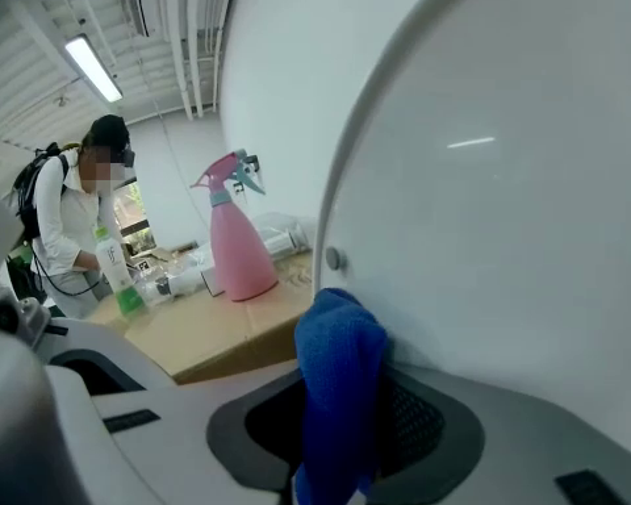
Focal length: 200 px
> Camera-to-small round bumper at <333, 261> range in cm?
roughly 12 cm
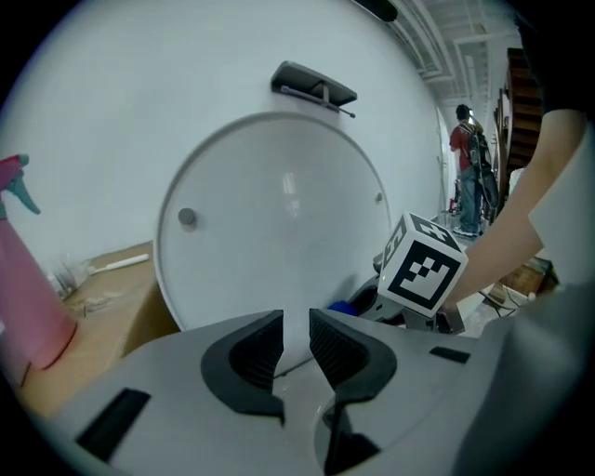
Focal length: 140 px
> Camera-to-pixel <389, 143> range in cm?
roughly 64 cm
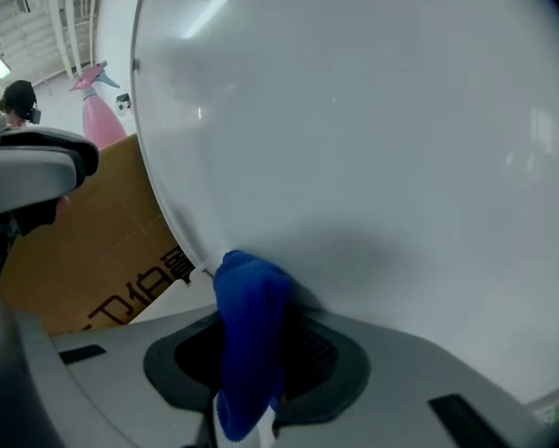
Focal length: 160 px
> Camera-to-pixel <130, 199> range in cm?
roughly 18 cm
